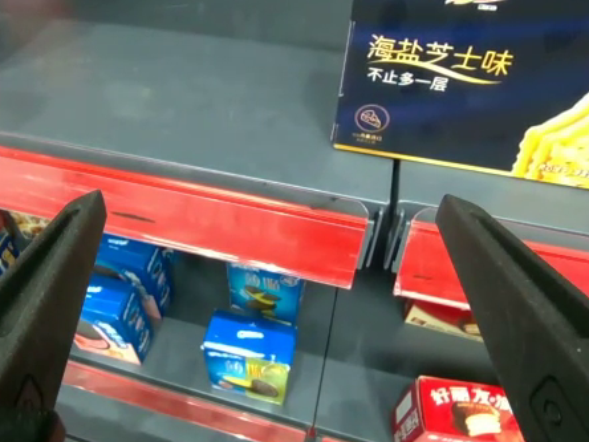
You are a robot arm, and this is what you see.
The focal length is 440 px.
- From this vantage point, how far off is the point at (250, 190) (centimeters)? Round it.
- About 23 centimeters.
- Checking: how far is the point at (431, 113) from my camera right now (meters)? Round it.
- About 0.22 meters.
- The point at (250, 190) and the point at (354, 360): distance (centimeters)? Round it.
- About 43 centimeters.
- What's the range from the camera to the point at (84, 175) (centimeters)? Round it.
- About 24 centimeters.
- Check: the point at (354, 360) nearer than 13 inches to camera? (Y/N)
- N.
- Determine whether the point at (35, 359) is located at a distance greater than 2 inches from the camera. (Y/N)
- Y.
